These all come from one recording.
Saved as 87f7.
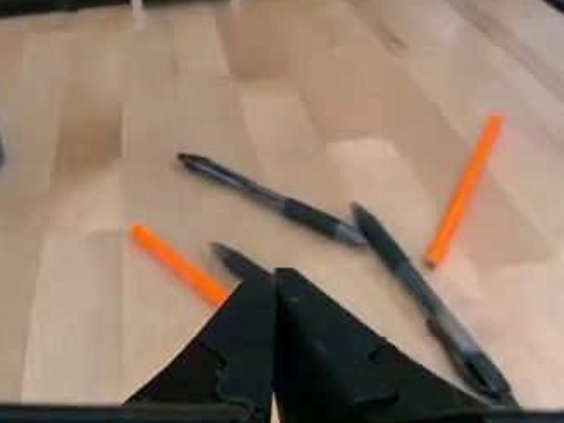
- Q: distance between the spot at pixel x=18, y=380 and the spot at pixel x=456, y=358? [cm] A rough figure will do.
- 20 cm
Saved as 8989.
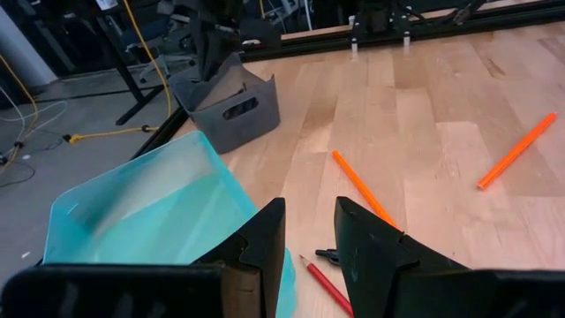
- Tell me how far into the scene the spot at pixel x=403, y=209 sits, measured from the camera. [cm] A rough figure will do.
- 29 cm
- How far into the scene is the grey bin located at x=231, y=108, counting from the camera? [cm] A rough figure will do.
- 42 cm
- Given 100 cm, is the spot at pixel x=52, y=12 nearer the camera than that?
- No
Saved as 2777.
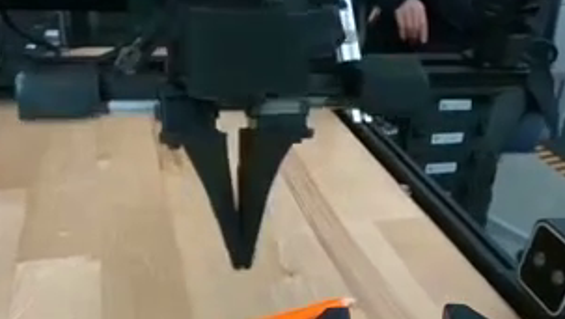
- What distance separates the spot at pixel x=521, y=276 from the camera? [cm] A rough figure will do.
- 35 cm
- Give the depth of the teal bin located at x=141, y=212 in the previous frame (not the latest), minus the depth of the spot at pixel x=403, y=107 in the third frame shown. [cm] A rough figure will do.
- 9 cm
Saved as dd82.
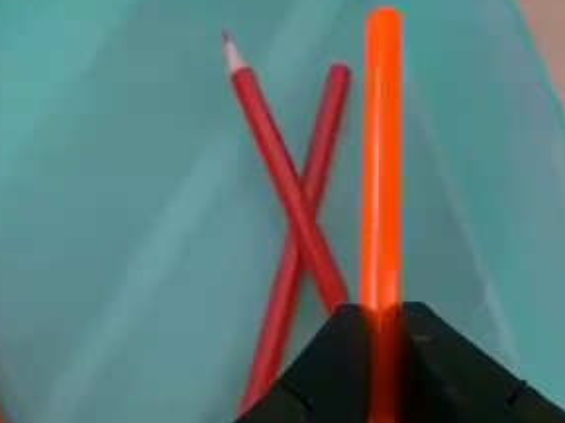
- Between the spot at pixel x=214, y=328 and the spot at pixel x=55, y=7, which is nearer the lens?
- The spot at pixel x=214, y=328
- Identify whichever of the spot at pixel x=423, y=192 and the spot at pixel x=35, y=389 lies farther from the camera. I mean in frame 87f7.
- The spot at pixel x=423, y=192
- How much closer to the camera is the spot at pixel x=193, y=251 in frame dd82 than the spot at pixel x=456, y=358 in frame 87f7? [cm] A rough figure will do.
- 8 cm
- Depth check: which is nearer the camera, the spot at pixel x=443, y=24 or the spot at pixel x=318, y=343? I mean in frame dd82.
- The spot at pixel x=318, y=343
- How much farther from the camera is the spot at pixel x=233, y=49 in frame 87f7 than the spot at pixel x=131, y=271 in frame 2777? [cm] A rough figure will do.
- 14 cm
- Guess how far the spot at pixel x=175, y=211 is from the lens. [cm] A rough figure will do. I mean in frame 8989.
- 37 cm
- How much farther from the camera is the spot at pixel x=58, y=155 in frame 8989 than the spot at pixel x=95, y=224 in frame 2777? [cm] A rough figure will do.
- 216 cm
